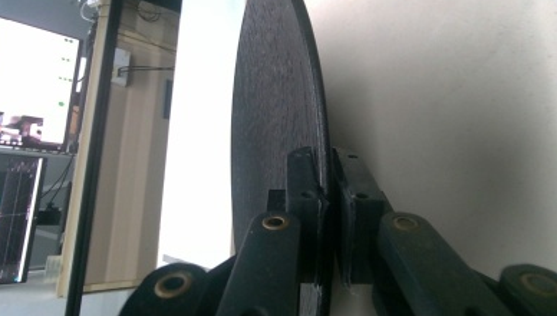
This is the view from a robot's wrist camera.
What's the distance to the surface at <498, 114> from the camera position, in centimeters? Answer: 12
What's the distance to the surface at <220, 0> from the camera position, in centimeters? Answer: 43
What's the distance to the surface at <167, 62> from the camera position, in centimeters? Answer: 168
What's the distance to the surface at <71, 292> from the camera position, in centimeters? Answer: 104
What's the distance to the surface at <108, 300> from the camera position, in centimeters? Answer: 132
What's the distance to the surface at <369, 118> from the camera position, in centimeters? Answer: 18
